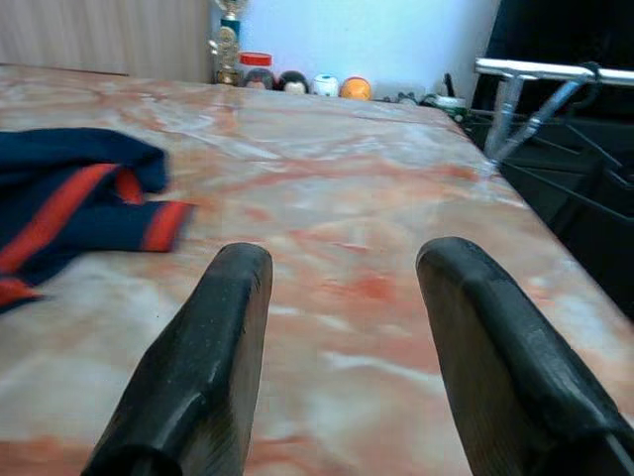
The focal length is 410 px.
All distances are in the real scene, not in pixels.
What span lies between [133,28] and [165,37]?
0.128 metres

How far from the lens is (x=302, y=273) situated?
248mm

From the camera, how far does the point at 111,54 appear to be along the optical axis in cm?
77.4

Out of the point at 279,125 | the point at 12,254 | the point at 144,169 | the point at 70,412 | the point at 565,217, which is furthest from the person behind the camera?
the point at 565,217

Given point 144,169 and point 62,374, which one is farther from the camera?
point 144,169

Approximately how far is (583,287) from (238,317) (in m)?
0.278

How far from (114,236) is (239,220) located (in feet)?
0.280

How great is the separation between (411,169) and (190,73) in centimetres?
84.3

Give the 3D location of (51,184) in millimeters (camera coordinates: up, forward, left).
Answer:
(32, 250, 169)

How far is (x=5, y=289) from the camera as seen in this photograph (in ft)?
0.679

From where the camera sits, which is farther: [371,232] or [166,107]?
[166,107]

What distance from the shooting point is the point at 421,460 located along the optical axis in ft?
0.490

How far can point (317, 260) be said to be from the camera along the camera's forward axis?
0.262 meters

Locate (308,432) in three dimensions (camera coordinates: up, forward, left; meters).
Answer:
(-0.077, 0.156, 0.005)

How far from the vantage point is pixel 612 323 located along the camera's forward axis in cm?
23.5

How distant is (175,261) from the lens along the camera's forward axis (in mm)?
246

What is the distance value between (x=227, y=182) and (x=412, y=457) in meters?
0.274

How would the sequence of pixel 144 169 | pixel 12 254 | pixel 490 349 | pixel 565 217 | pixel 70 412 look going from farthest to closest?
pixel 565 217 → pixel 144 169 → pixel 12 254 → pixel 70 412 → pixel 490 349

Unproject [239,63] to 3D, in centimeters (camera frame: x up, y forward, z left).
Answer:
(48.2, 111.5, 22.6)

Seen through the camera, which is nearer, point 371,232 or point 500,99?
point 371,232

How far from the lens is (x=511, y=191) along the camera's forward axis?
16.05 inches

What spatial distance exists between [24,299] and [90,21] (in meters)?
0.750

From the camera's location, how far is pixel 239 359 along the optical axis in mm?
62
